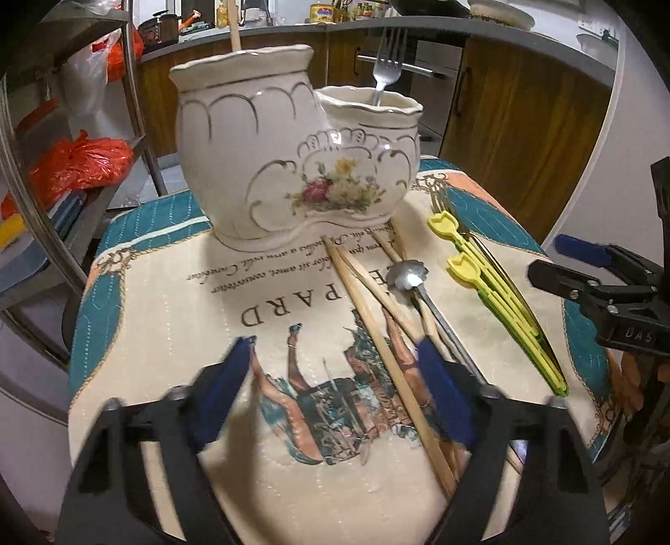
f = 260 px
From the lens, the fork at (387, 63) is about 15.7 cm away.
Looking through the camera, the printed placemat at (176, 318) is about 13.8 cm away.
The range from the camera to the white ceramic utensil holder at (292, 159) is 12.7 cm.
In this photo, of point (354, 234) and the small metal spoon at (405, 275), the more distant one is point (354, 234).
